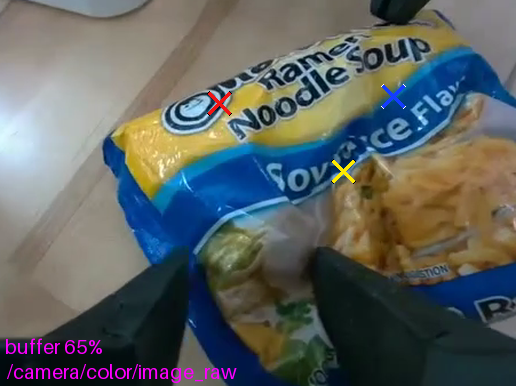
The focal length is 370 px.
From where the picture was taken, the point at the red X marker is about 11.0cm away.
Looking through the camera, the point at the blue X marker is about 11.2cm away.
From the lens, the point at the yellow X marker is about 10.7cm away.
